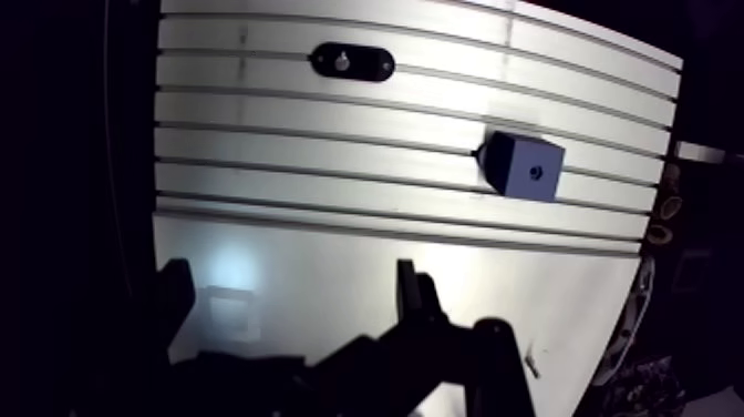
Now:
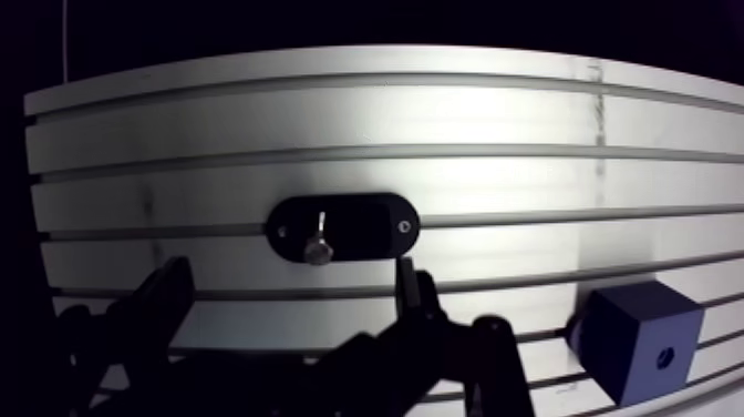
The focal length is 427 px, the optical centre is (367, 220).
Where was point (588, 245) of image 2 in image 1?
[495, 102]
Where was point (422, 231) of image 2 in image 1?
[396, 71]
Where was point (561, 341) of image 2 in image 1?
[473, 159]
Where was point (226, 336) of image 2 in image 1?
[273, 119]
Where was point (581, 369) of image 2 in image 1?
[487, 184]
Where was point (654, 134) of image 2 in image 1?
[546, 48]
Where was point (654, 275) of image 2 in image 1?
[541, 135]
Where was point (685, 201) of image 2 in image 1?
[567, 93]
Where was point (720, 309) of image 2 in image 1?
[597, 180]
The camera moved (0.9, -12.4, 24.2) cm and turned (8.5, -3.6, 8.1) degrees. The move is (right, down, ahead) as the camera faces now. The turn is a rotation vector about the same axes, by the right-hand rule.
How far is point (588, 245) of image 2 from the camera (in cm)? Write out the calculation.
Same point in image 1: (495, 102)
Lens distortion: too large to triangulate
Depth by eye ≈ 30.6 cm
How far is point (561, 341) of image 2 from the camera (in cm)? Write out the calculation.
Same point in image 1: (473, 159)
Lens distortion: too large to triangulate
Depth by eye ≈ 32.3 cm
